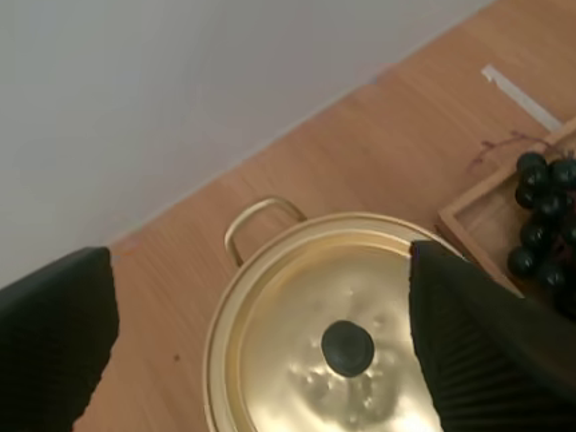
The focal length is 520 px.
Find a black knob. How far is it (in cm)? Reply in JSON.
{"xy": [346, 343], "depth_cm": 26.7}
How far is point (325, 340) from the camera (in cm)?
27.0
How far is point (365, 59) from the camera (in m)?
0.458
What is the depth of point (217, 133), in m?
0.417
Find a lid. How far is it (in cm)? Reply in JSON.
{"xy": [314, 379], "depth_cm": 28.8}
